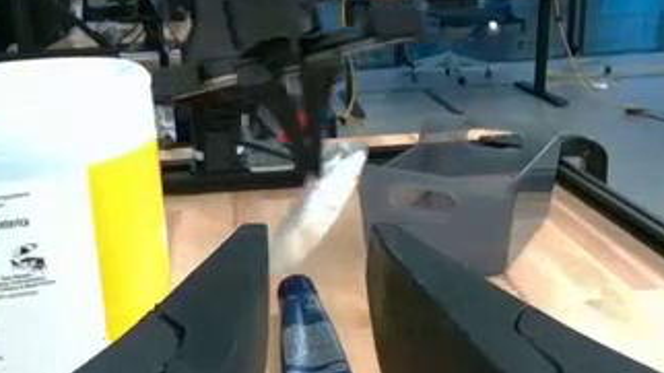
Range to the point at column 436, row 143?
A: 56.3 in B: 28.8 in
B
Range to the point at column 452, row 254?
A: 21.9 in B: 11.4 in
A
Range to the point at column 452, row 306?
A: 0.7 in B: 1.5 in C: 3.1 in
C
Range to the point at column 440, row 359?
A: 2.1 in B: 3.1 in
B
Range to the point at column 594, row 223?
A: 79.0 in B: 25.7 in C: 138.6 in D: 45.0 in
B
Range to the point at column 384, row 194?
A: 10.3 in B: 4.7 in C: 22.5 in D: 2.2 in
C
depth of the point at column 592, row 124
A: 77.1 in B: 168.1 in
B
